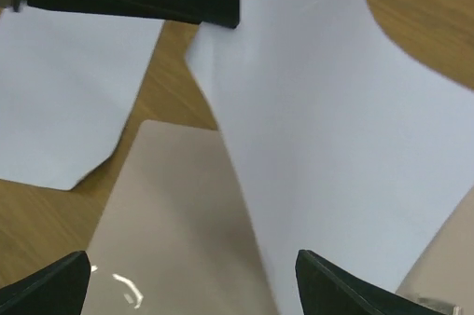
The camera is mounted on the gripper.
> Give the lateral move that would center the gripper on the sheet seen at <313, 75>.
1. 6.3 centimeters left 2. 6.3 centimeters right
2
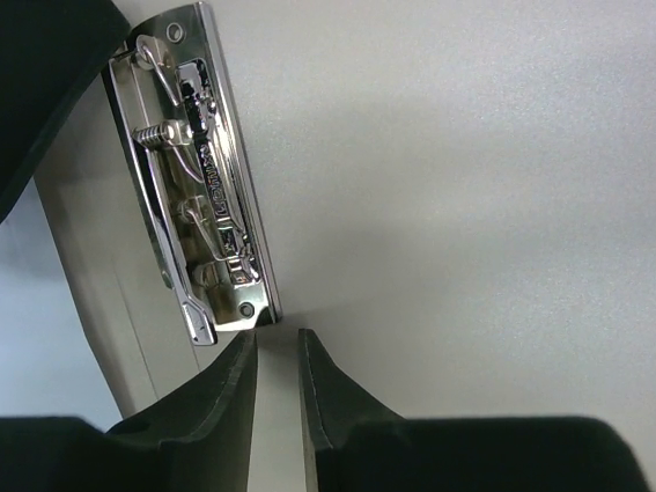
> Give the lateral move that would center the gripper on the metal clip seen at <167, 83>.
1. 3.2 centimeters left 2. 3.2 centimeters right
1
